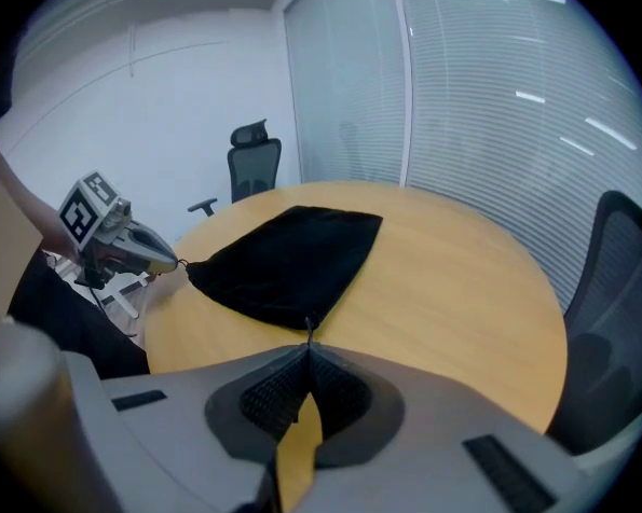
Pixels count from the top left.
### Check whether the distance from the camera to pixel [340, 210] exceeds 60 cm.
No.

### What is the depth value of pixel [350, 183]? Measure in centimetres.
Approximately 75.9 cm.

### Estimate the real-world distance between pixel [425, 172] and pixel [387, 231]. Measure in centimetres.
Approximately 57.1 cm.

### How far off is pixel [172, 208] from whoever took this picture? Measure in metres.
Approximately 1.183 m.

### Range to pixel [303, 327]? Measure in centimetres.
Approximately 16.0 cm.

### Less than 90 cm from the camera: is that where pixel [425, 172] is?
Yes.

